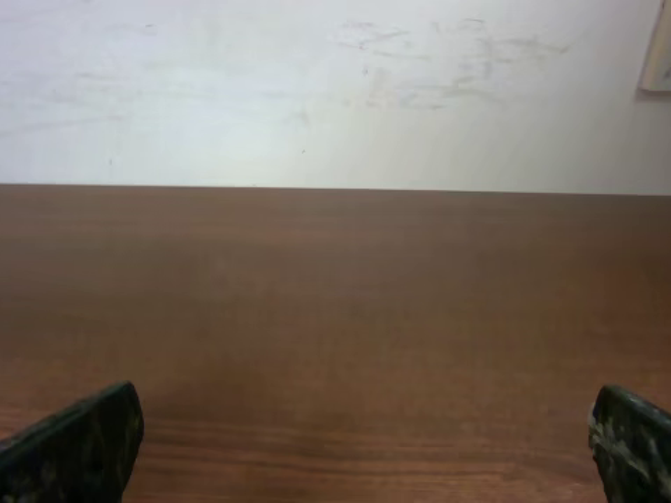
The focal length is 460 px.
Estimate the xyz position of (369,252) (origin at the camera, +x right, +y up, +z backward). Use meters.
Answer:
(0.037, -0.001, -0.479)

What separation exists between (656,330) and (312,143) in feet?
1.418

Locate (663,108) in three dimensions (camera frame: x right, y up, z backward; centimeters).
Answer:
(40.9, 17.9, -53.5)

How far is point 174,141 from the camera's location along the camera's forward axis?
60.9 centimetres

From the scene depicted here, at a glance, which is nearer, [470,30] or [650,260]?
[650,260]

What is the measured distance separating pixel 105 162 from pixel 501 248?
52.5 cm

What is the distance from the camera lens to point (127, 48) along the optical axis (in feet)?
1.817

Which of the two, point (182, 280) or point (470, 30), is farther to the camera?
point (470, 30)

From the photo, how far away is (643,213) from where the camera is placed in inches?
21.52

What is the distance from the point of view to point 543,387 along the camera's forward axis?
0.312 metres

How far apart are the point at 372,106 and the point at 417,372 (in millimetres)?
359

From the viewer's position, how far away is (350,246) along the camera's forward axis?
488 millimetres

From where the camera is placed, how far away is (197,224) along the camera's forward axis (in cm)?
54.2

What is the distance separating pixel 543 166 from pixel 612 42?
0.162m

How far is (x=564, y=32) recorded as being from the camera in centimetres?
50.4

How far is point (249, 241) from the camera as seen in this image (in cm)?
50.5

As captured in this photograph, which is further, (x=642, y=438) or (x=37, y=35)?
(x=37, y=35)

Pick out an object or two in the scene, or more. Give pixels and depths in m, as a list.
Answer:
- white wall [340,84]: 0.556 m
